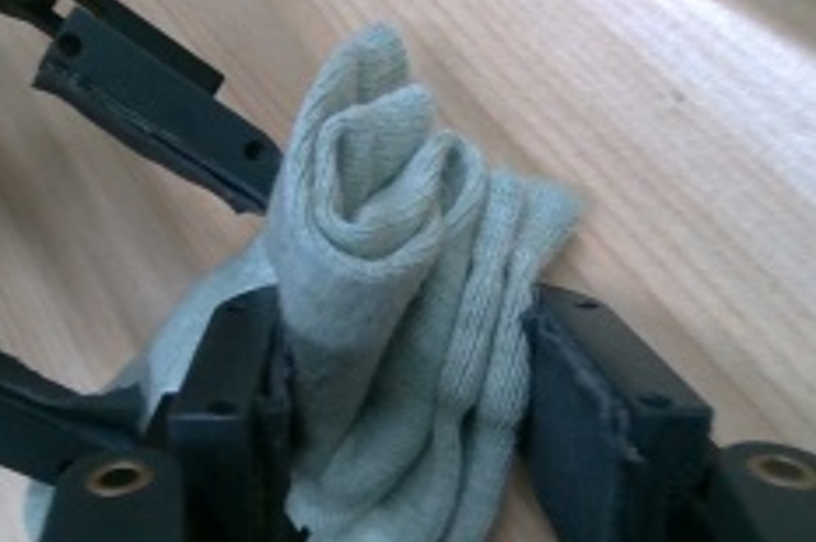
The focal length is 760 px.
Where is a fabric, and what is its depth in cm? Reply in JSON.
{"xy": [404, 250], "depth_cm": 7.9}
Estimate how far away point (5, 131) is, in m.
0.178
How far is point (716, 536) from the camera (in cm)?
6.2
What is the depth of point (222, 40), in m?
0.152
